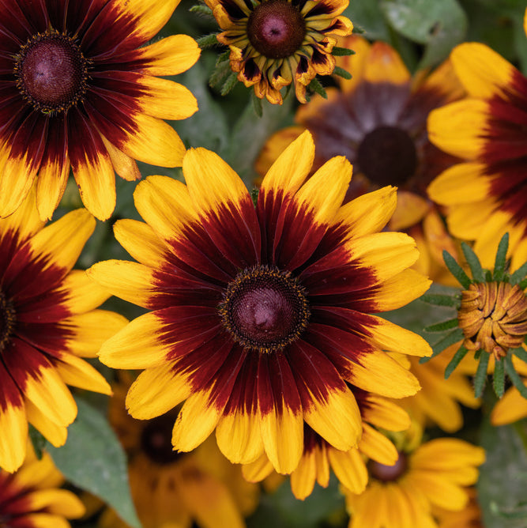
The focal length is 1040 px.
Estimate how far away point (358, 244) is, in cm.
22.5
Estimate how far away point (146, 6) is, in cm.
22.7
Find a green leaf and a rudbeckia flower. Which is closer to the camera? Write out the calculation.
Green leaf: pixel (96, 461), depth ≈ 27.8 cm
Rudbeckia flower: pixel (261, 305), depth ≈ 23.6 cm
Comparison: 23.6 < 27.8
Answer: rudbeckia flower
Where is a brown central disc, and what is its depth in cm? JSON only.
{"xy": [265, 309], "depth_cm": 23.5}
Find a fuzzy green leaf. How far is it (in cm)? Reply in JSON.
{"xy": [501, 258], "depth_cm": 23.5}
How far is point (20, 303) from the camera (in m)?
0.256
